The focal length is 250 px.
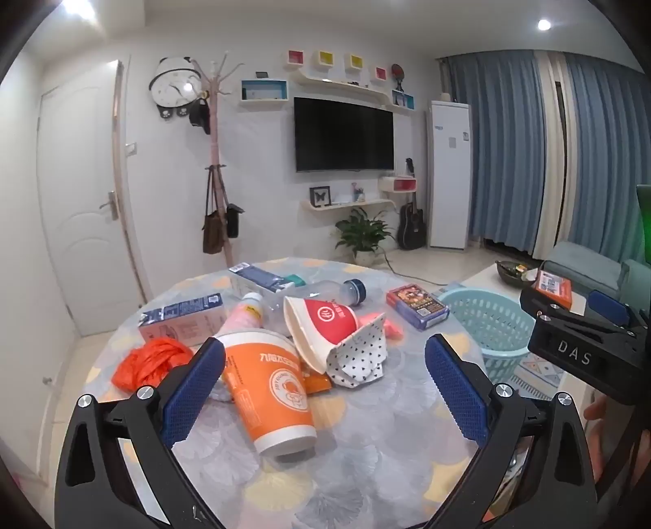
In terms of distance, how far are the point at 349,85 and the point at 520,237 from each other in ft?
7.60

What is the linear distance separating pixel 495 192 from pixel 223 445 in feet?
10.05

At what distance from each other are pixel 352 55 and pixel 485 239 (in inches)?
98.38

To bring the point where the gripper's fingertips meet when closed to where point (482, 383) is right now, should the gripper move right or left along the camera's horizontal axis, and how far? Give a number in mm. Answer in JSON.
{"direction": "right", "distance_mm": 54}

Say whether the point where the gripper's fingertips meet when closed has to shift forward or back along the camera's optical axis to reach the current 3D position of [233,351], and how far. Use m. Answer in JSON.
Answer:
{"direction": "forward", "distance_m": 0.072}

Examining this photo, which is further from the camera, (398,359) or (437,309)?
(437,309)

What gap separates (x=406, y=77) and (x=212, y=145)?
2.22 metres

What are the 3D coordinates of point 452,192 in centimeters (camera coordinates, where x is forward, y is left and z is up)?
(236.4, -134.5, 82.2)

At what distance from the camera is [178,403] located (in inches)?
2.47

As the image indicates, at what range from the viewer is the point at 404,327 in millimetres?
332

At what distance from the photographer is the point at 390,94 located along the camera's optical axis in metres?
2.02

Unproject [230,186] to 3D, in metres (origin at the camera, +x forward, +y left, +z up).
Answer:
(1.609, 0.681, 0.586)

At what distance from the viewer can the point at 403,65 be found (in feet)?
6.51

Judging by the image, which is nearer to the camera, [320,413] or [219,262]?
[320,413]

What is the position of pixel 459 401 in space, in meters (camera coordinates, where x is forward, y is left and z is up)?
(0.071, -0.047, -0.047)

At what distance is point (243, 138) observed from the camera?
5.046ft

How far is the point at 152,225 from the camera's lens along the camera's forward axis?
138.8cm

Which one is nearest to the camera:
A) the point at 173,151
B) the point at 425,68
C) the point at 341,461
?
the point at 341,461

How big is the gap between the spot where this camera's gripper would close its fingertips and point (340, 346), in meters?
0.11

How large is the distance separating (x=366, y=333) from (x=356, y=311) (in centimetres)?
11.3

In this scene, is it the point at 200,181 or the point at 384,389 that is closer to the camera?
the point at 384,389

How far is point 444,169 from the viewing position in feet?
7.53

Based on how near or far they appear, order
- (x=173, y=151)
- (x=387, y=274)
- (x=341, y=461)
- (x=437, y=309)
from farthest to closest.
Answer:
1. (x=173, y=151)
2. (x=387, y=274)
3. (x=437, y=309)
4. (x=341, y=461)

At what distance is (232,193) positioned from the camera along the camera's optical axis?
1.64 m

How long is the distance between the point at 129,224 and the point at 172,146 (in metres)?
0.59

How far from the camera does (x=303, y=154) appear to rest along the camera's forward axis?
1.77 m

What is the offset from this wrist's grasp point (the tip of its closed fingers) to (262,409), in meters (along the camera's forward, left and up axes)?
(0.035, 0.049, -0.071)
